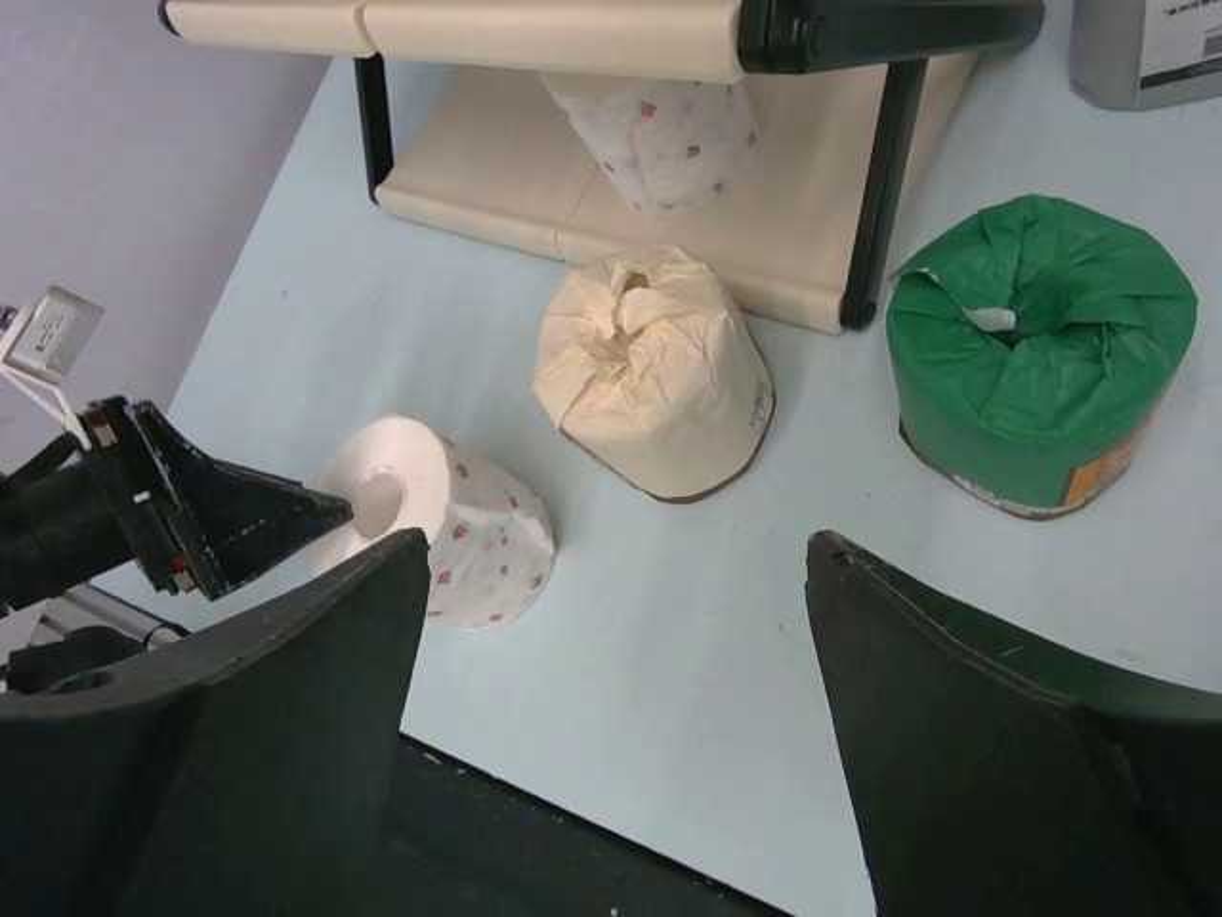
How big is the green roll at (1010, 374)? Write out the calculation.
Actual size ≈ 13.0 cm
Edge pixels: (957, 482), (1093, 210)
Size in the image = √((1093 − 957)² + (482 − 210)²) = 304 px
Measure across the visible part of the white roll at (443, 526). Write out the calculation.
Actual size ≈ 14.9 cm
Edge pixels: (323, 479), (550, 568)
Size in the image = √((550 − 323)² + (568 − 479)²) = 244 px
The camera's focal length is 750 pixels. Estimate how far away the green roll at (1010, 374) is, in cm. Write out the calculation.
Distance = focal length × actual size / size in the image = 750 × 13.0 / 304 = 32.1 cm
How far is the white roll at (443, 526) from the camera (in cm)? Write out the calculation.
Distance = focal length × actual size / size in the image = 750 × 14.9 / 244 = 45.8 cm
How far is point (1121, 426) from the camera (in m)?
0.278
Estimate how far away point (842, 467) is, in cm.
42.5
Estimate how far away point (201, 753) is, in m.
0.070
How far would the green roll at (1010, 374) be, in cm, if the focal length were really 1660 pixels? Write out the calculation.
Distance = focal length × actual size / size in the image = 1660 × 13.0 / 304 = 71.0 cm
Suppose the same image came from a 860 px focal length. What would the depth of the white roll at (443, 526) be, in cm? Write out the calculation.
Distance = focal length × actual size / size in the image = 860 × 14.9 / 244 = 52.5 cm
